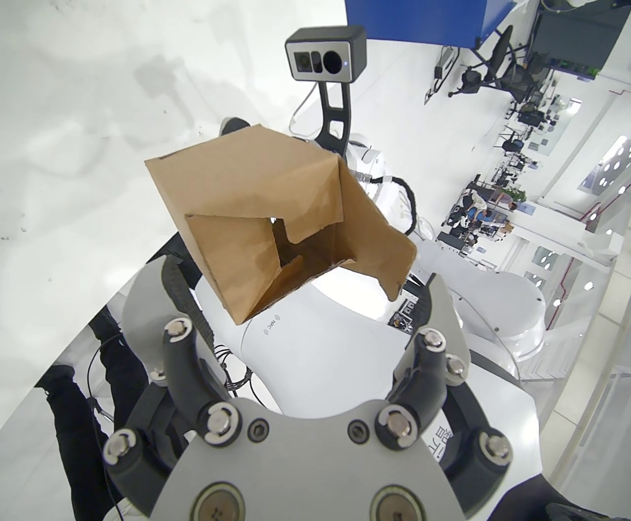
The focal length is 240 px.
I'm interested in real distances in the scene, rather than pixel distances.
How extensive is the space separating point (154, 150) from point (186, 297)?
325mm

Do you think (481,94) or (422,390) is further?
(481,94)

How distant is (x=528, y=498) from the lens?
24.0 centimetres

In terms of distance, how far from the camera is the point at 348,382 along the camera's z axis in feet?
1.057

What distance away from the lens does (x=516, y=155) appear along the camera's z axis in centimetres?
531.5

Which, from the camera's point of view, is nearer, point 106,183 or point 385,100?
point 106,183

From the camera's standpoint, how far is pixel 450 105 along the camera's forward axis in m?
2.795

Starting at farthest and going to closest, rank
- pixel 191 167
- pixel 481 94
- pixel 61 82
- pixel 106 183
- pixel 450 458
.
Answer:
pixel 481 94 > pixel 106 183 > pixel 61 82 > pixel 191 167 > pixel 450 458

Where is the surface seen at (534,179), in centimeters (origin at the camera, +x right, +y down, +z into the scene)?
(551.3, -211.8, 535.9)

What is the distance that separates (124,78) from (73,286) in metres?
0.280

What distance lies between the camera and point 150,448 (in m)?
0.064

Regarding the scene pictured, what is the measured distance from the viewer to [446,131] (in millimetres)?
3119

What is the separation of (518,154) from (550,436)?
6.000m

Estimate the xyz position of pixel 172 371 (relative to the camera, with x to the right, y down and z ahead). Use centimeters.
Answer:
(-4.0, 3.1, 6.8)

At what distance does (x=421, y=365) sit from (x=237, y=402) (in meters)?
0.059

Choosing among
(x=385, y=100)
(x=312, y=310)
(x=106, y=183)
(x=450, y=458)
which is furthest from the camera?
(x=385, y=100)

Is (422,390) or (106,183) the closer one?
(422,390)

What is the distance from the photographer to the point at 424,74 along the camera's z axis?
2.014 metres

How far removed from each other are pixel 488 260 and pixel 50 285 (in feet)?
26.324

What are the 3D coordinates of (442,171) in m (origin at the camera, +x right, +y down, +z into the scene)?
(2.299, -1.612, 3.914)

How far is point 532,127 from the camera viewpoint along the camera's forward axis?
4.832m

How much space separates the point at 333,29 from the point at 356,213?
0.582ft

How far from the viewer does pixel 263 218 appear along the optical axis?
0.132 m
